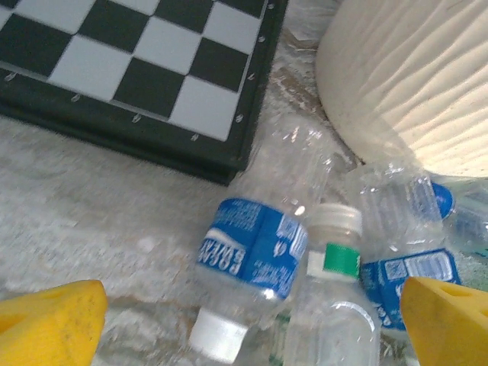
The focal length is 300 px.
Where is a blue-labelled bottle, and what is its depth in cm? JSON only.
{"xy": [253, 247], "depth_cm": 16.8}
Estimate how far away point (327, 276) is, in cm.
19.7
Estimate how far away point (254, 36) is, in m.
0.244
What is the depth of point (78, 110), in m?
0.189
